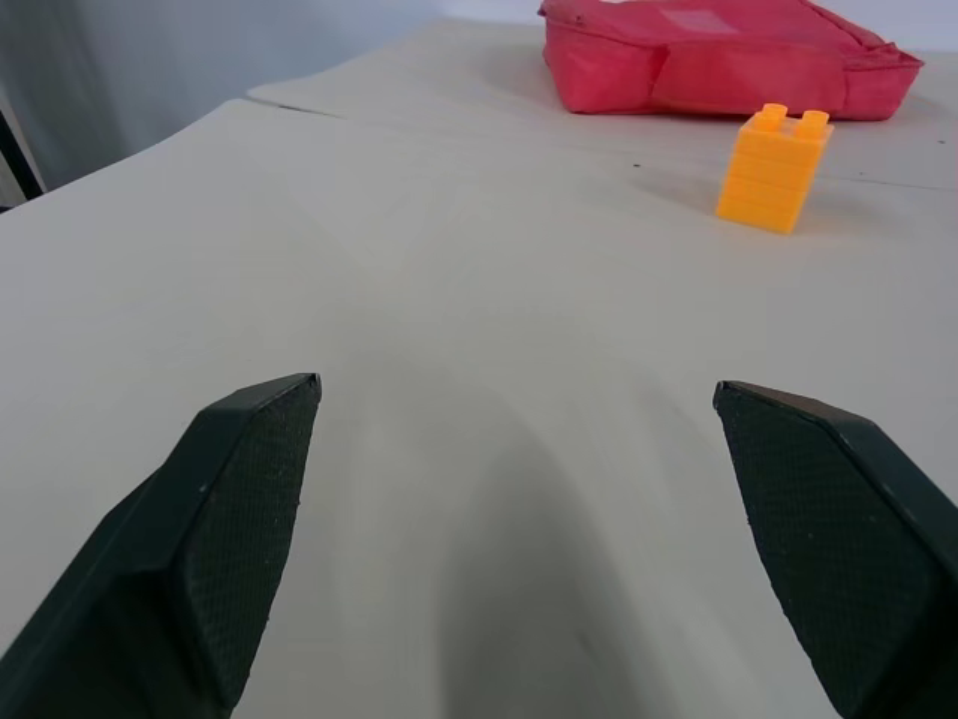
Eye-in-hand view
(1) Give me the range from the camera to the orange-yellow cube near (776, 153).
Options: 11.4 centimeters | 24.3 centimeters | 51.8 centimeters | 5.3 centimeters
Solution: 24.3 centimeters
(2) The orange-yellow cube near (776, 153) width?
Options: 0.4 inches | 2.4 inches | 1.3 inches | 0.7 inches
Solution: 1.3 inches
